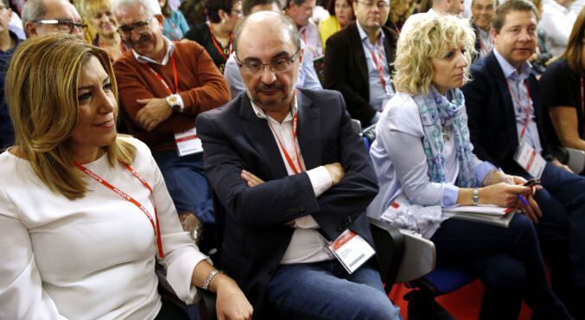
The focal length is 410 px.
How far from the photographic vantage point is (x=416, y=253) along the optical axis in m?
1.66

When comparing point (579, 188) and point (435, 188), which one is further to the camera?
point (579, 188)

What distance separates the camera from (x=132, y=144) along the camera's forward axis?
4.84 feet

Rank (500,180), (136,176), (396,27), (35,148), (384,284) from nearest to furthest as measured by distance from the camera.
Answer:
(35,148)
(136,176)
(384,284)
(500,180)
(396,27)

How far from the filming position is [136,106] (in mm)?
2251

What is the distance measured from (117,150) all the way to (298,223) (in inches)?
26.4

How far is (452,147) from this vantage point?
2036 millimetres

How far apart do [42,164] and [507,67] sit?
7.80 ft

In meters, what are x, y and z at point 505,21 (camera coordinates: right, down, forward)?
(1.29, -0.84, 2.46)

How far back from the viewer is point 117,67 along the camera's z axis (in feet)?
7.53

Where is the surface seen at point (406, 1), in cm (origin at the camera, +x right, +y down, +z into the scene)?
(123, -171, 439)

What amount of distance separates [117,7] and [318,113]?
1.42m

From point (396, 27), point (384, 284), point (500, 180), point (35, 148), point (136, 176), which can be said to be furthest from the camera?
point (396, 27)

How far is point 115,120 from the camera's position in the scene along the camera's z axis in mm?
1385

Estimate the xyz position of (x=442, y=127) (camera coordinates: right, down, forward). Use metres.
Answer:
(0.73, -0.16, 1.99)

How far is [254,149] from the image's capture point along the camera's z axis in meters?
1.57

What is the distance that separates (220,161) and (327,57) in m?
2.15

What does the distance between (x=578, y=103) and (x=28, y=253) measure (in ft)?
10.1

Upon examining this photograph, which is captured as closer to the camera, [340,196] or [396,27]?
[340,196]

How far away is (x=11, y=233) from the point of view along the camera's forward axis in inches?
44.7

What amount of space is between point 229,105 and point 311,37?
10.6ft

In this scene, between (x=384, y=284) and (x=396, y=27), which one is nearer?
(x=384, y=284)

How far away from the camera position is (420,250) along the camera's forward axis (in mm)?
1645
